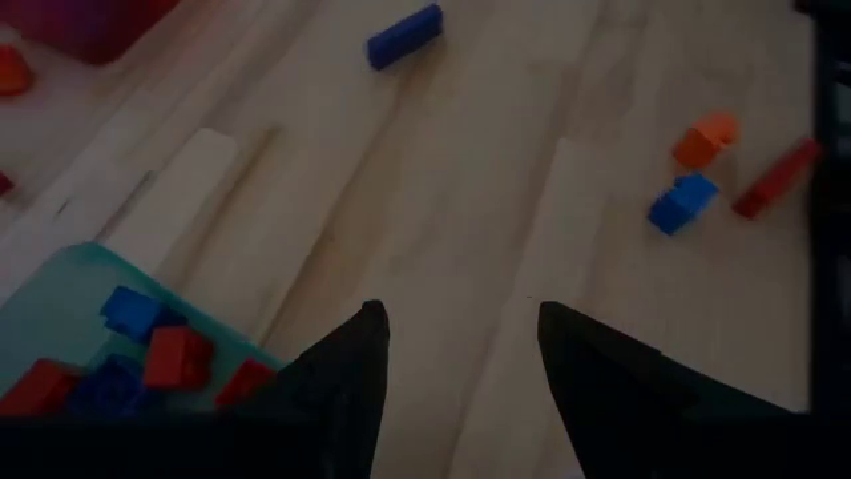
If the gripper were to line up with the blue block near (x=134, y=312), would it shift left or right?
Answer:
left
How far is the fingertip position from the red block near (x=181, y=350)? Give it in centimeters. Leave out the unit.
Answer:
20
After going 16 cm forward, am I still short of the blue block near (x=134, y=312)? (yes/no)
Answer:
No
